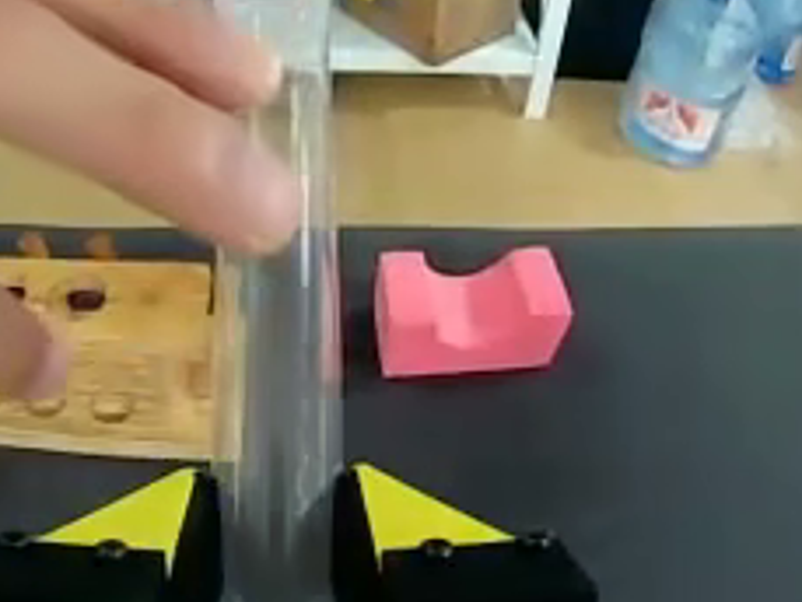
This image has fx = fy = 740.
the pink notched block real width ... 1.8 inches
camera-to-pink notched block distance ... 12.5 inches
